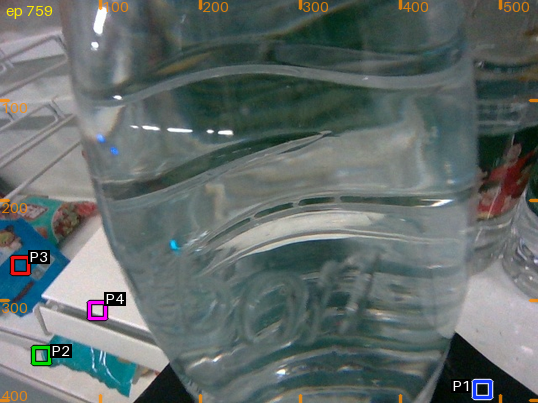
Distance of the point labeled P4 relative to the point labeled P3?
42.6 centimeters
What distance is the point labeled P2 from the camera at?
53.0 centimeters
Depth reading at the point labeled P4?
27.8 centimeters
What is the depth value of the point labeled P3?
58.4 centimeters
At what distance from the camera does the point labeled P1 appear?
6.0 centimeters
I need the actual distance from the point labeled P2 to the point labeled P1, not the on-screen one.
65.1 centimeters
